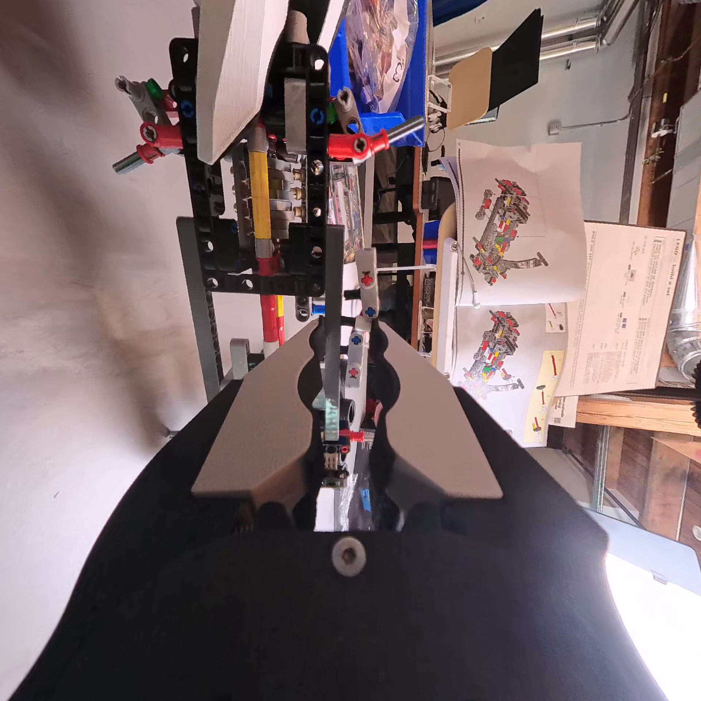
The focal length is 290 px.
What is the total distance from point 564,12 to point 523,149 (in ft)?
18.009

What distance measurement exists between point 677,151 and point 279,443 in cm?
405.4

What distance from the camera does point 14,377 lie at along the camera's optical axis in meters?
0.115

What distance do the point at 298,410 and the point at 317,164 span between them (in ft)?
0.318

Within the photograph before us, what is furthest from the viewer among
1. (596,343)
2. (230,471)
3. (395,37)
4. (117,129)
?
(596,343)

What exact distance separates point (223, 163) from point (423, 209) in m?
1.836

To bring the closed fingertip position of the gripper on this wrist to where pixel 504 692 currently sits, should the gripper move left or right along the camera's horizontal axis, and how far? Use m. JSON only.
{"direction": "right", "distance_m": 0.019}

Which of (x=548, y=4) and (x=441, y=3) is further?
(x=548, y=4)

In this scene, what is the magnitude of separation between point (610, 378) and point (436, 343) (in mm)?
343

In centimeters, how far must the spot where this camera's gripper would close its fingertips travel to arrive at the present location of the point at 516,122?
534.2

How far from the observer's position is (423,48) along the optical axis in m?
0.472

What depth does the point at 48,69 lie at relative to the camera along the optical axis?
0.119 metres

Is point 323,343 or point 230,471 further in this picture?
point 323,343

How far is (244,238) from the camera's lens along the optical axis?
5.19 inches

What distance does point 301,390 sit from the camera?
3.69 inches

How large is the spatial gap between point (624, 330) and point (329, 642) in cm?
68.1

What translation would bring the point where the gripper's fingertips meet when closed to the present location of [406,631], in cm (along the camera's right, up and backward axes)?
(0.8, -5.4, 11.1)

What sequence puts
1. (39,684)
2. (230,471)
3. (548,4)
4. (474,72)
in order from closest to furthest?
(39,684) → (230,471) → (474,72) → (548,4)

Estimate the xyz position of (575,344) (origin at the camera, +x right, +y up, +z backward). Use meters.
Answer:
(0.376, 0.010, -0.491)

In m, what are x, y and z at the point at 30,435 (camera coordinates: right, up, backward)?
(-0.131, -0.035, -0.120)

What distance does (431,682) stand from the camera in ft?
0.124

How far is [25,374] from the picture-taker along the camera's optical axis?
0.386 ft

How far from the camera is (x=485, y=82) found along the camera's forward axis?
1573mm

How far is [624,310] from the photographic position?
50.7cm

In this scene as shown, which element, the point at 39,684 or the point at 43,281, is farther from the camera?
the point at 43,281

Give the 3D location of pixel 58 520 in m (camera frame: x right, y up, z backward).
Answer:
(-0.130, -0.076, -0.131)

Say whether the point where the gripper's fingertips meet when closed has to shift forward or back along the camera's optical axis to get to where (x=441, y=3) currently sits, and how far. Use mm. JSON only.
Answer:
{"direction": "forward", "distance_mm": 2307}
